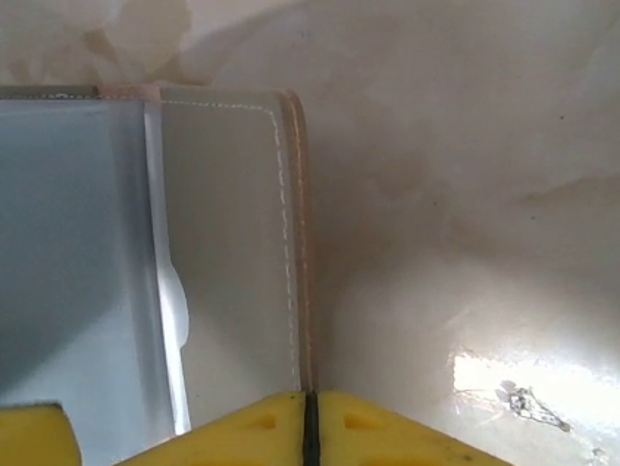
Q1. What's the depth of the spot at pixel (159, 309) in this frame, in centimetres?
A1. 15.6 cm

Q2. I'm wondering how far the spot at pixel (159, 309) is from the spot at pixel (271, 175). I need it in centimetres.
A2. 5.7 cm

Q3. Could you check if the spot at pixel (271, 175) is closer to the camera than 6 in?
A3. yes

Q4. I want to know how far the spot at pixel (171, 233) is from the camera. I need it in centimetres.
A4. 14.9 cm

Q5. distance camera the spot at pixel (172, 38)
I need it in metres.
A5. 0.144 m

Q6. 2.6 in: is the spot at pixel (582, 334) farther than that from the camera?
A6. yes

